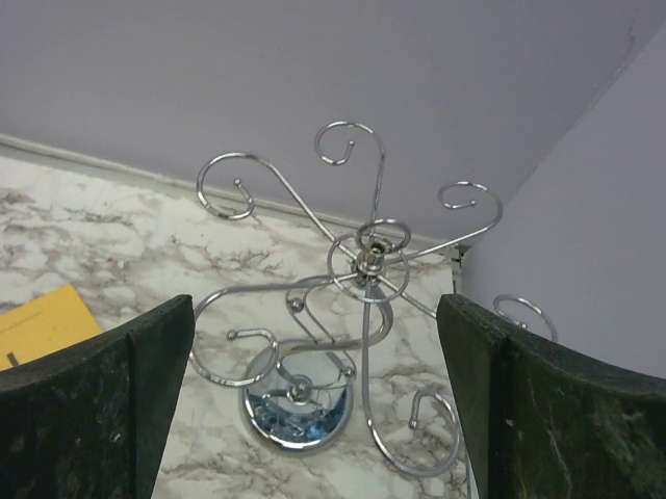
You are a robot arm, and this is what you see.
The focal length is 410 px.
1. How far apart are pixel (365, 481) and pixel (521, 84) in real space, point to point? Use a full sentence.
distance from pixel (365, 481) to pixel (521, 84) is roughly 52.3cm
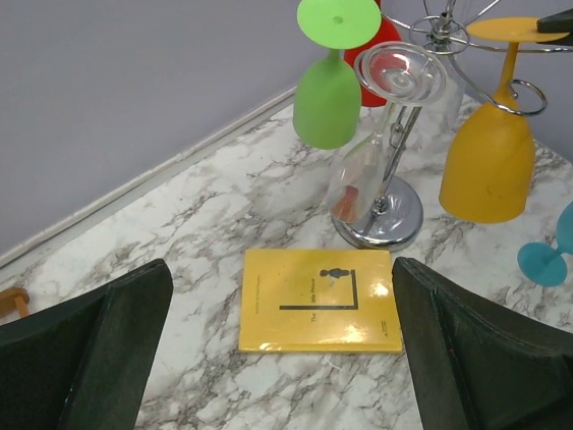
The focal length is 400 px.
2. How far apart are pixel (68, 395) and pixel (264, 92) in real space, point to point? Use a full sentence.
distance from pixel (68, 395) to pixel (264, 92) is roughly 73.2cm
